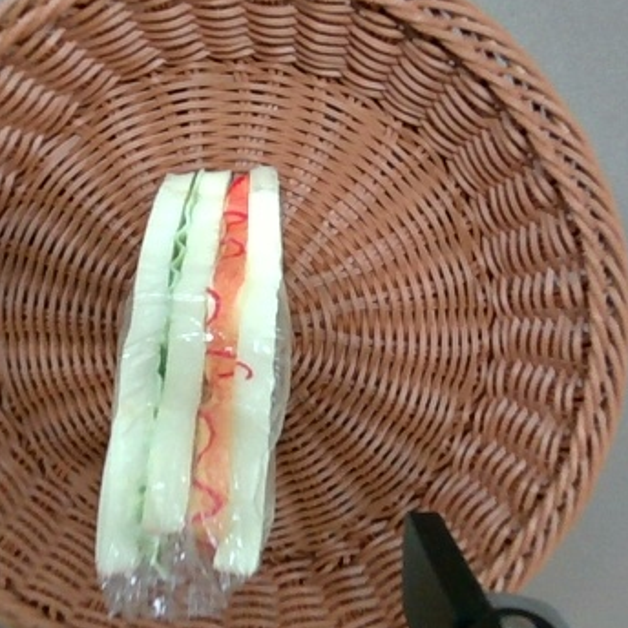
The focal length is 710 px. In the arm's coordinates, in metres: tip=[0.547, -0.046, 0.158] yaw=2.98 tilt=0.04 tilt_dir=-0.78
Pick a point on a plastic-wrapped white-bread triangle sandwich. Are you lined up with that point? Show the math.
Plastic-wrapped white-bread triangle sandwich: pixel (201, 391)
Going straight down, the gripper lands at: (216, 452)
Gap right in the image ~ -0.005 m
Gap up in the image ~ 0.014 m
Image right, in the arm's axes = (cos(yaw), sin(yaw)) = (cos(2.98), sin(2.98)) = (-0.987, 0.161)
Image up, in the arm's axes = (-sin(yaw), cos(yaw)) = (-0.161, -0.987)
Move = gap right * image right + gap up * image up = -0.005 * (-0.987, 0.161) + 0.014 * (-0.161, -0.987) = (0.003, -0.015) m
Target = tip + move = (0.547, -0.046) + (0.003, -0.015) = (0.550, -0.061) m
Length of the move = sqrt(0.003**2 + (-0.015)**2) = 0.015 m
Lined up (within 0.02 m)? 0.015 < 0.02, so yes
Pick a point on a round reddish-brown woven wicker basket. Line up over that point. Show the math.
Round reddish-brown woven wicker basket: pixel (457, 276)
Going straight down, the gripper lands at: (216, 452)
Gap right in the image ~ 0.094 m
Gap up in the image ~ 0.040 m
Image right, in the arm's axes = (cos(yaw), sin(yaw)) = (cos(2.98), sin(2.98)) = (-0.987, 0.161)
Image up, in the arm's axes = (-sin(yaw), cos(yaw)) = (-0.161, -0.987)
Move = gap right * image right + gap up * image up = 0.094 * (-0.987, 0.161) + 0.040 * (-0.161, -0.987) = (-0.099, -0.024) m
Target = tip + move = (0.547, -0.046) + (-0.099, -0.024) = (0.448, -0.070) m
Length of the move = sqrt((-0.099)**2 + (-0.024)**2) = 0.102 m
Lined up already (within 0.02 m)? 0.102 >= 0.02, so no
